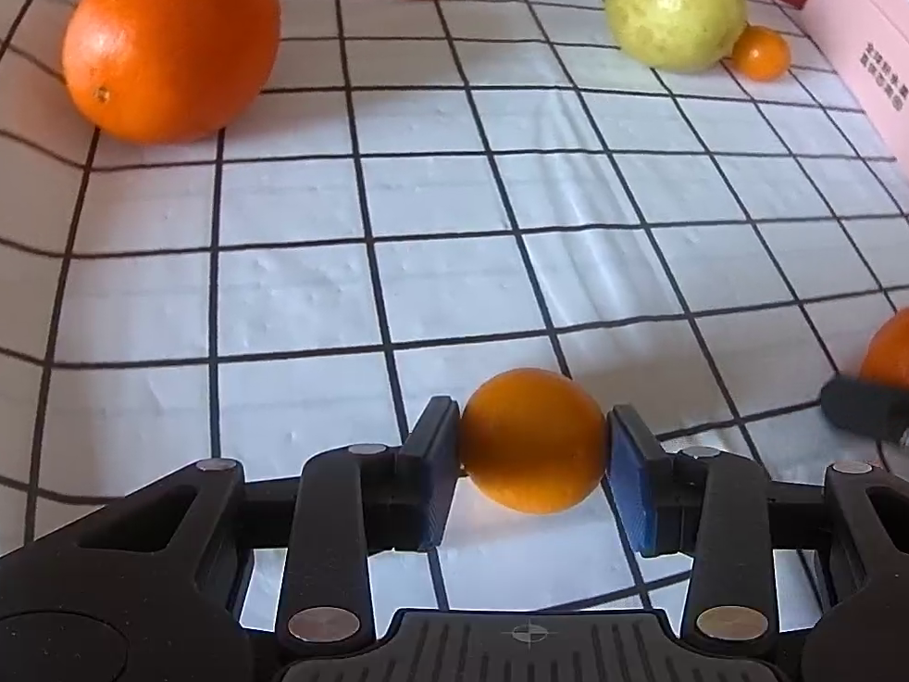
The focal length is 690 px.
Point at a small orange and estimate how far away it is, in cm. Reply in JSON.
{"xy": [533, 440], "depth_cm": 13.2}
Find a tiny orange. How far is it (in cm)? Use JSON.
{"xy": [761, 52], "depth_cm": 32.2}
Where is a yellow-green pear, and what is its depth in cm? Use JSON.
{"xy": [675, 7], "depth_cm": 28.0}
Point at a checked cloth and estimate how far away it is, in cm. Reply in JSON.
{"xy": [303, 237], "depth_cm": 20.3}
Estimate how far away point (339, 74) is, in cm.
26.1
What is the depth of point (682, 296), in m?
0.22
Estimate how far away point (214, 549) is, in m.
0.07
